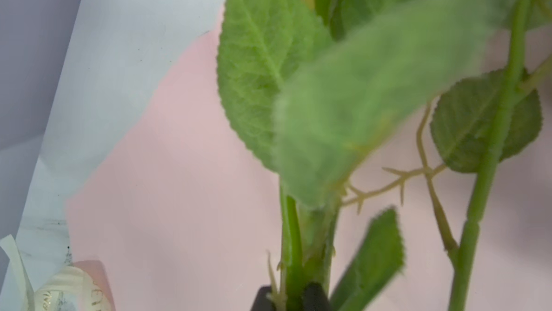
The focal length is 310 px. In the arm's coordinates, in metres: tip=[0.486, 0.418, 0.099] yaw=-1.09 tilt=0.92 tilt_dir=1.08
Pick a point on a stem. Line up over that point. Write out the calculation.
Stem: pixel (290, 237)
Going straight down, the gripper lands at: (372, 264)
Error right in the picture ≈ 0.009 m (measured in the arm's xy plane; from this camera angle, the point appears left of the landing spot)
Error up in the picture ≈ 0.018 m
Picture right, in the arm's axes = (cos(yaw), sin(yaw)) = (cos(-1.09), sin(-1.09)) = (0.462, -0.887)
Picture up, in the arm's axes = (-sin(yaw), cos(yaw)) = (0.887, 0.462)
Move = error right × picture right + error up × picture up = 0.009 × (0.462, -0.887) + 0.018 × (0.887, 0.462) = (0.020, 0.000) m
Target = tip + move = (0.486, 0.418) + (0.020, 0.000) = (0.506, 0.418) m
Distance to move = √(0.020² + 0.000²) = 0.02000 m
Already lined up (within 0.02 m)? 0.02000 ≥ 0.02, so no
